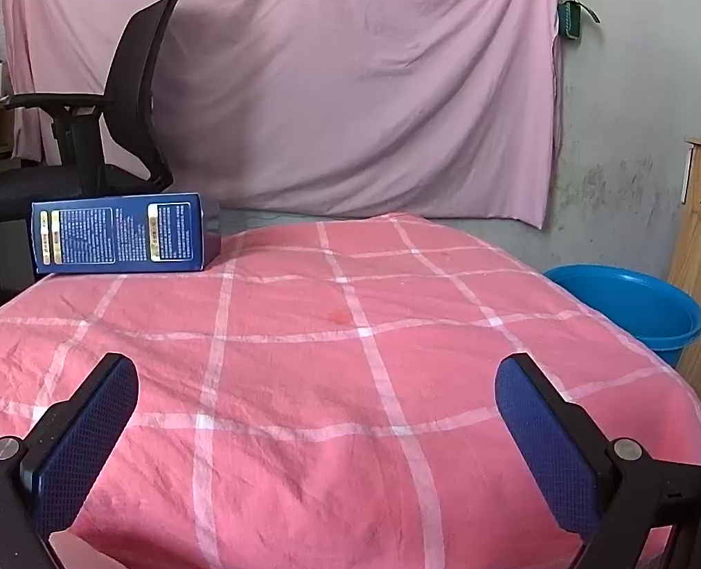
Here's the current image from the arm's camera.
depth reading for the pink sheet at pixel <309, 59> (millimeters): 1128
depth reading for the spot at pixel <208, 141> (millimeters): 1173
depth reading for the black office chair at pixel <102, 156> (millimeters): 708
depth reading for the spot at pixel <162, 480> (millimeters): 174
depth reading for the dark blue carton at pixel <119, 234> (millimeters): 363
depth reading for the pink checked cloth at pixel <309, 378> (millimeters): 264
